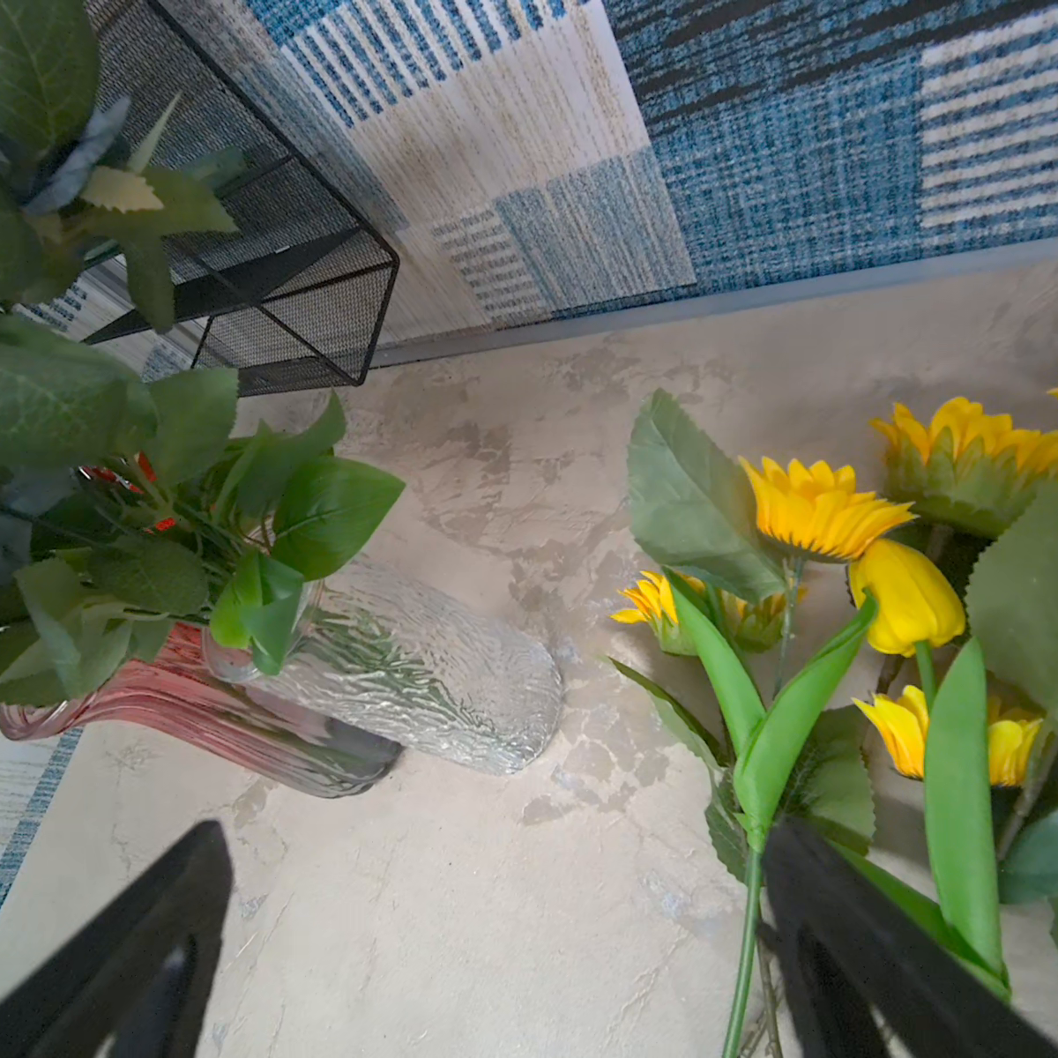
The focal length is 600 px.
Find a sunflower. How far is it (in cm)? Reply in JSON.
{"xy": [827, 519], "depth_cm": 25.4}
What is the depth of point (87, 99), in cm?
15.3
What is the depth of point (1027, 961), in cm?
22.7
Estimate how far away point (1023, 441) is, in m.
0.245
